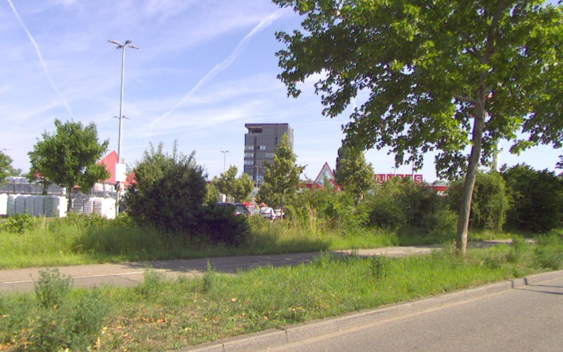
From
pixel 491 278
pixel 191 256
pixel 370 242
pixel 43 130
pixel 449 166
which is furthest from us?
pixel 43 130

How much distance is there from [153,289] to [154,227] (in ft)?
26.0

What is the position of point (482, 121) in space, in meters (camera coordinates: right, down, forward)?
(6.10, -1.58, 16.41)

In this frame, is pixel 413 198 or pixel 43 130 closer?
pixel 413 198

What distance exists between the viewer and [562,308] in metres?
8.52

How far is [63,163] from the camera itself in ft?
111

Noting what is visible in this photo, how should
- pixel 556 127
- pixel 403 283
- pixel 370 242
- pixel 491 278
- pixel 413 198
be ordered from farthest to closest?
1. pixel 413 198
2. pixel 556 127
3. pixel 370 242
4. pixel 491 278
5. pixel 403 283

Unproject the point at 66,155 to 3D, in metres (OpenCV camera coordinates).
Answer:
(-15.26, -1.45, 33.64)

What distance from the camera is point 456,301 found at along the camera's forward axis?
9050 millimetres

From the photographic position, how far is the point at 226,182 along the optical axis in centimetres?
5077

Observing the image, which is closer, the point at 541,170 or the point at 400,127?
the point at 400,127

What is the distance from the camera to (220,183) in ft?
167

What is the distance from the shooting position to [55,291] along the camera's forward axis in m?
6.59

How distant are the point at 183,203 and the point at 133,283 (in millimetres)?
7736

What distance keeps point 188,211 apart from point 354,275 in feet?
26.2

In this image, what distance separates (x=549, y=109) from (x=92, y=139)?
2746 centimetres

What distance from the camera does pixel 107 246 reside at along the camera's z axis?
1398 centimetres

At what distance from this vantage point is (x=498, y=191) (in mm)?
32504

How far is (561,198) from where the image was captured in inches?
1513

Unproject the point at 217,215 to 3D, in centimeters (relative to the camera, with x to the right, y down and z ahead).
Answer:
(-224, 131, 1707)

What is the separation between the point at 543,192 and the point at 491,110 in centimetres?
2613

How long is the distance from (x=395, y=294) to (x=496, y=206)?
2617 centimetres
